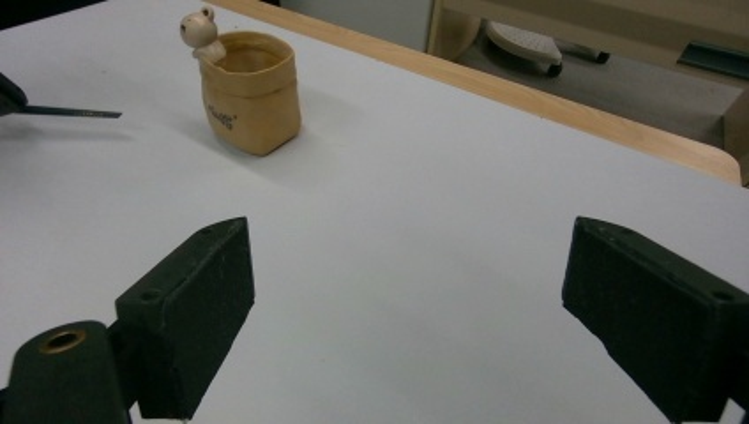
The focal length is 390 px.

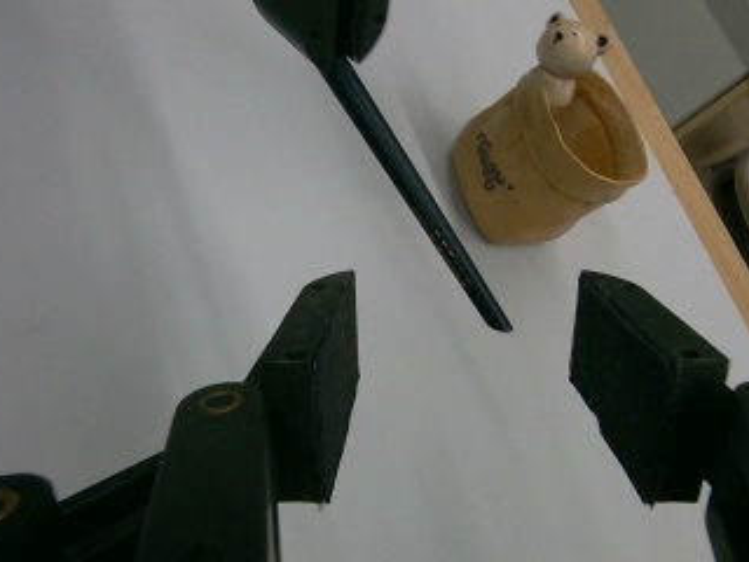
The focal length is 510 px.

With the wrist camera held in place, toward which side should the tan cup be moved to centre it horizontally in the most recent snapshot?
left
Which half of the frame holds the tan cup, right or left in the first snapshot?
left
